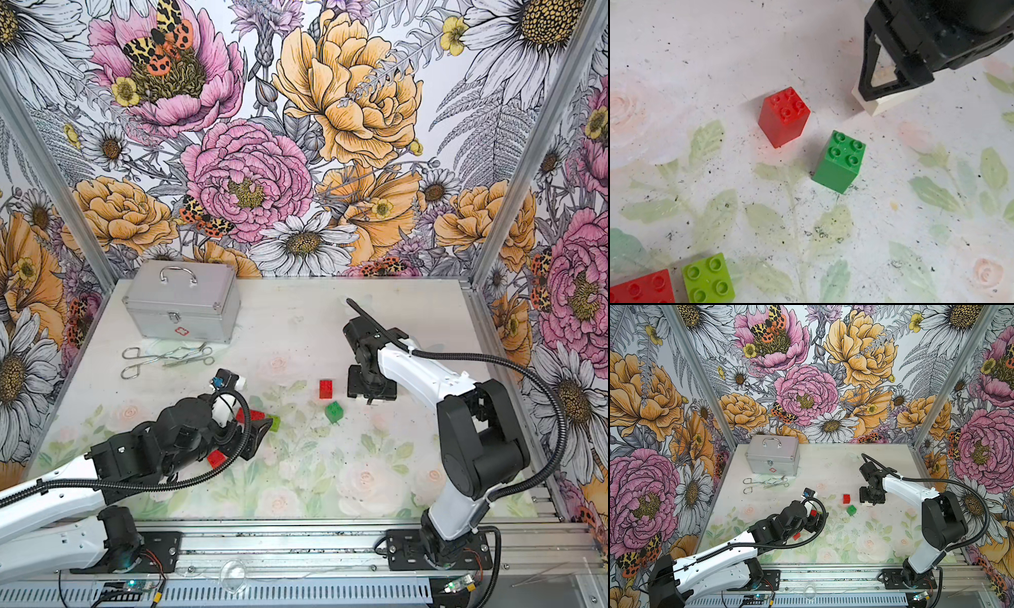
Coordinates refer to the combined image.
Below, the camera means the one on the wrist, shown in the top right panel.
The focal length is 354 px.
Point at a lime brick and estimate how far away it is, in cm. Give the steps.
Location: (709, 284)
Edge pixels: (687, 291), (730, 277)
Span in the image = √((730 − 687)² + (291 − 277)²) = 45 px
Actual span ≈ 3.0 cm
Distance from the camera = focal length × actual span ÷ span in the image = 354 × 3.0 ÷ 45 = 23.6 cm
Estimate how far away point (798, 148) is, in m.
0.34
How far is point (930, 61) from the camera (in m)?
0.24
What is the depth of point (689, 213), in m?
0.29
